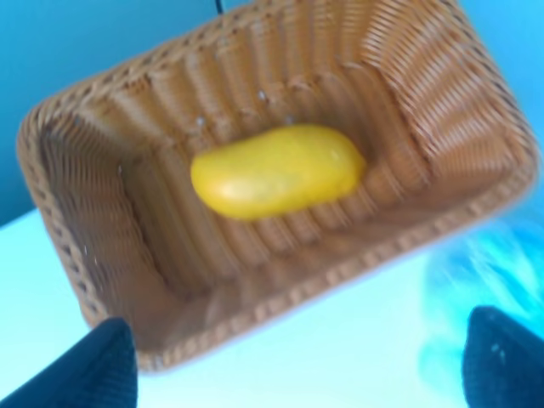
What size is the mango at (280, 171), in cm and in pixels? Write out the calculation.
True span ≈ 12.6 cm
Endpoints: (198, 194), (357, 150)
Span in the image = √((357 - 198)² + (194 - 150)²) = 165 px
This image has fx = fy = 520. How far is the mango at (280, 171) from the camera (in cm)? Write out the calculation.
Distance from the camera = focal length × true span / span in the image = 520 × 12.6 / 165 = 39.7 cm
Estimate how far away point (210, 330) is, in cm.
31.5
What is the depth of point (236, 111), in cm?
43.1
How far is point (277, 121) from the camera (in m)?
0.43
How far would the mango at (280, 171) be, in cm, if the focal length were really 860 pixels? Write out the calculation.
Distance from the camera = focal length × true span / span in the image = 860 × 12.6 / 165 = 65.7 cm
